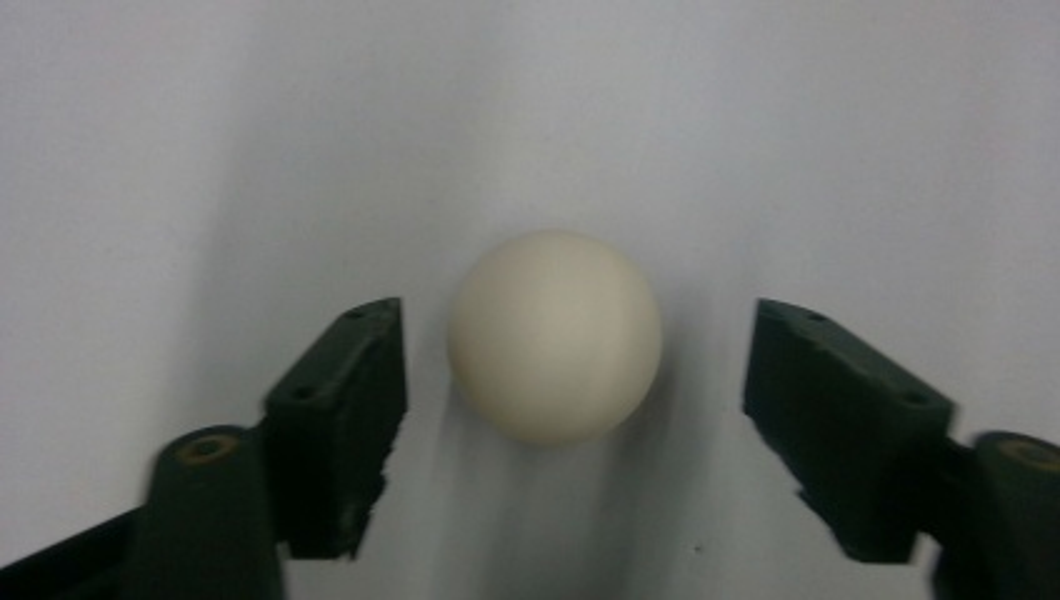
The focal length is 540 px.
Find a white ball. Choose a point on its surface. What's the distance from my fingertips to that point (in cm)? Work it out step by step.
Where the fingertips would meet: at (576, 336), depth ≈ 11.4 cm
White ball: at (553, 323), depth ≈ 9.2 cm
Forward = object depth - fingertip depth = 9.2 - 11.4 = -2.2 cm
Right of the fingertips ≈ -0.6 cm
Down from the fingertips ≈ -0.4 cm
Straight-line distance = sqrt(forward^2 + right^2 + down^2) = sqrt((-2.2)^2 + (-0.6)^2 + (-0.4)^2) = 2.3 cm
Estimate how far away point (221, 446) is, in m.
0.065
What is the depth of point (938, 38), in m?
0.129
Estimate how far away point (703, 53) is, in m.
0.135
